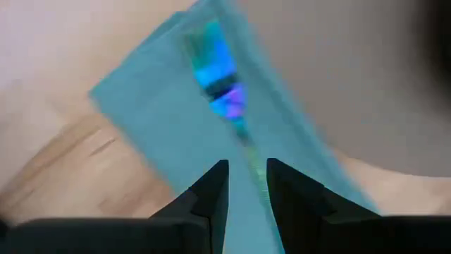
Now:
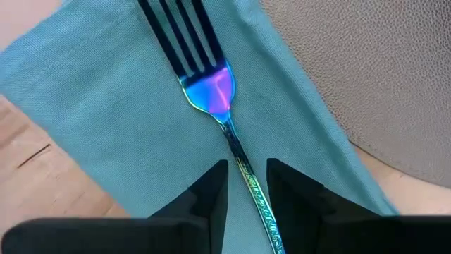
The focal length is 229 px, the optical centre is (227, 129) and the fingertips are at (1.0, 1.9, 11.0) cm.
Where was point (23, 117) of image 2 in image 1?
[101, 120]
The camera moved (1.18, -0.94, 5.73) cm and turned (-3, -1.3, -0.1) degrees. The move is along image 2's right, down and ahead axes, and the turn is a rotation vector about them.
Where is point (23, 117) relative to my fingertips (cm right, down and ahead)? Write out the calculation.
Same point in image 1: (101, 120)
Lens distortion: small
Corrected for the turn = (101, 120) rotated by (3, 1.3, 0.1) degrees = (107, 108)
Shift in x = 107 - 23 = 84 px
Pixels from centre = 107 - 227 = -120 px
Depth = (focal length × move right - pixels from centre × move ahead) / shift = (229 × 1.18 - (-120) × 5.73) / 84 = (270.22 - (-687.6)) / 84 = 957.82 / 84 = 11.4 cm
Right of the camera = (x - centre x) × depth / focal length = (23 - 227) × 11.4 / 229 = -10.2 cm
Down from the camera = (y - centre y) × depth / focal length = (117 - 129) × 11.4 / 229 = -0.6 cm
From the fingertips = (right, down, depth) - fingertips = (-10.2, -0.6, 11.4) - (1.0, 1.9, 11.0) = (-11.2, -2.5, 0.4) cm
If I closed now, would that point be between the fingertips? no
